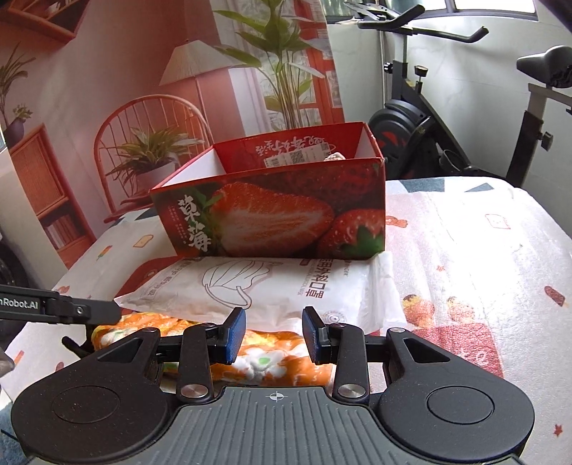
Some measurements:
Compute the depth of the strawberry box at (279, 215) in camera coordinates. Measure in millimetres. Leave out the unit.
314
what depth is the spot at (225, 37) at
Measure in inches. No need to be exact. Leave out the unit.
25
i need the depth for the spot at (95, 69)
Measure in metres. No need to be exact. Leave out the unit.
0.56
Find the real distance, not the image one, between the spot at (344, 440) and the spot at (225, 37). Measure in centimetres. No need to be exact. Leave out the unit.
95
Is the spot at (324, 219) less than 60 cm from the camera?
Yes
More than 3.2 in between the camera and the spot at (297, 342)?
Yes
